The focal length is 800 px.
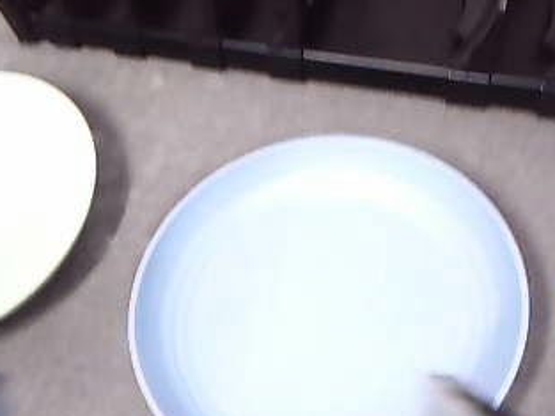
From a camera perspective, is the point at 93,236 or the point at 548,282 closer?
the point at 548,282

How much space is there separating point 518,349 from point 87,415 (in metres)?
0.221

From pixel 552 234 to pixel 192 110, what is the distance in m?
0.230

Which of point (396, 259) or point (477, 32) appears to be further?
point (477, 32)

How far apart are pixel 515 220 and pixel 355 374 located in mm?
120

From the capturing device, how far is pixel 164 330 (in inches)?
17.17

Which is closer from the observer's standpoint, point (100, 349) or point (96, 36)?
point (100, 349)

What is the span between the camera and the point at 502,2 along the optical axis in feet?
1.497

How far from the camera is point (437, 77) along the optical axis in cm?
46.9

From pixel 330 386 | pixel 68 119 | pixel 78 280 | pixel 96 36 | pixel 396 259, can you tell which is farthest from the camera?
pixel 96 36

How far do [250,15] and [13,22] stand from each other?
169 millimetres

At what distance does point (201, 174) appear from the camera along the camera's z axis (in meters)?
0.488

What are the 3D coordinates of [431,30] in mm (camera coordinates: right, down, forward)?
(94, -108, 500)

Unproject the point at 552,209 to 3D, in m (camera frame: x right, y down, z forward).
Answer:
(0.145, 0.001, 0.433)

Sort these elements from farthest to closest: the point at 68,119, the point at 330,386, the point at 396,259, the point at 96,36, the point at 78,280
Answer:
the point at 96,36 → the point at 68,119 → the point at 78,280 → the point at 396,259 → the point at 330,386

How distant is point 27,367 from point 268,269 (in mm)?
146

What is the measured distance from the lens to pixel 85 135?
0.491 metres

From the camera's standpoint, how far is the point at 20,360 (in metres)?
0.442

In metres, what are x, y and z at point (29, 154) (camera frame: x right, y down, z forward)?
(-0.163, -0.035, 0.519)

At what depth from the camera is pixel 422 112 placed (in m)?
0.482

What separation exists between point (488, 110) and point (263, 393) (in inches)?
8.27

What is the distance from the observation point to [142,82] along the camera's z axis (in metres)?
0.535

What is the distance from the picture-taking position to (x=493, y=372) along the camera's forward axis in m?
0.390
